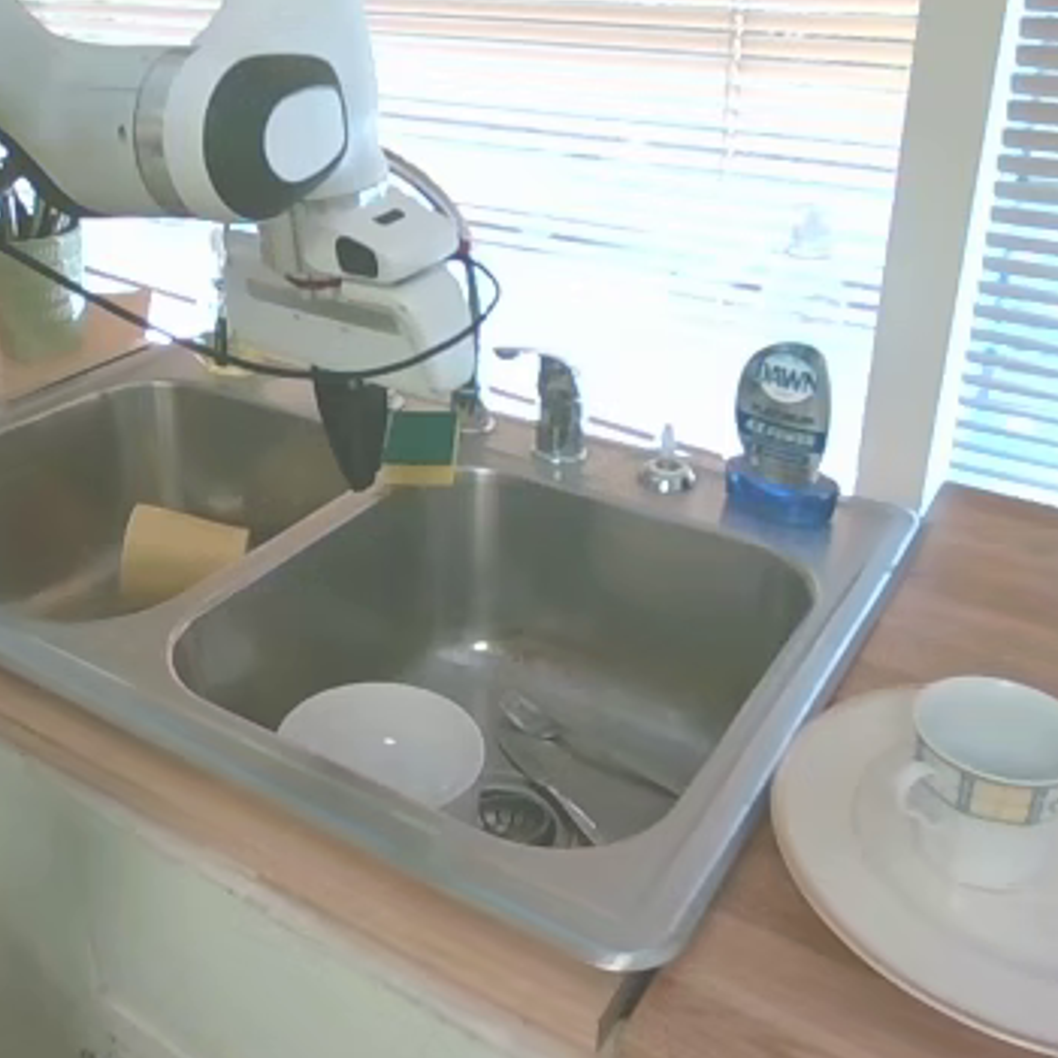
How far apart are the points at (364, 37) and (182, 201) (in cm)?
15.4
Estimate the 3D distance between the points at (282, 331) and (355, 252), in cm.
12.5
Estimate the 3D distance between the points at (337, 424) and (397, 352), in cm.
10.6
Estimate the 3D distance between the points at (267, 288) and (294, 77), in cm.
20.0
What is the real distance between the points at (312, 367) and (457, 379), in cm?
12.4
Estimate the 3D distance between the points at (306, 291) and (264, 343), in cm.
8.8
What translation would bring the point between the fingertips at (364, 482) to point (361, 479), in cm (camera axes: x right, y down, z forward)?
-0.1, -0.3, -1.8
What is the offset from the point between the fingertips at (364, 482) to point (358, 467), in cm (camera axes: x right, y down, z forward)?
-0.3, -1.1, -2.2
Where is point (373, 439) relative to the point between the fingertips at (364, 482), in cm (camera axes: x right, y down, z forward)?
0.8, -3.0, -2.7
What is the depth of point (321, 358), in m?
0.78
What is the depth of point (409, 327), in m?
0.70
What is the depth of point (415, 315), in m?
0.70
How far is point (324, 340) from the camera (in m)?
0.77
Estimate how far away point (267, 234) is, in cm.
72.5
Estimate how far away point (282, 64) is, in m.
0.62
